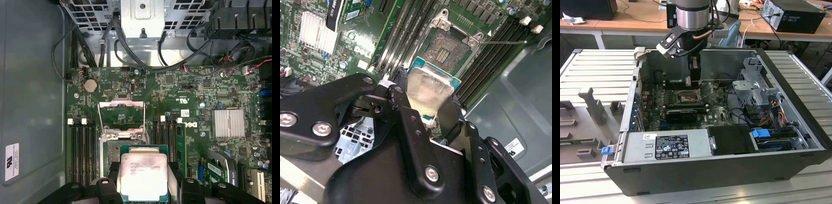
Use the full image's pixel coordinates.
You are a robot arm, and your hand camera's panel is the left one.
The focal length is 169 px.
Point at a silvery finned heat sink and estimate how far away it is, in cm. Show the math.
Position in the image: (228, 123)
Opposite edges: (212, 124), (244, 122)
Span in pixels = √((244 − 212)² + (124 − 122)²) = 32 px
Physical span ≈ 4.6 cm
Distance = focal length × physical span ÷ span in pixels = 169 × 4.6 ÷ 32 = 24.3 cm
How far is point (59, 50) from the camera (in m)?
0.245
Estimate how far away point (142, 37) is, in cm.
18.6
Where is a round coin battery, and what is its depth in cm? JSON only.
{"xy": [89, 86], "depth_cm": 25.8}
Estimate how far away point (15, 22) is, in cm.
15.0
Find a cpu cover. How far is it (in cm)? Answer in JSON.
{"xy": [121, 103], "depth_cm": 26.2}
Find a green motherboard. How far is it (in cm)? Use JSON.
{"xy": [200, 98], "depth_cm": 26.2}
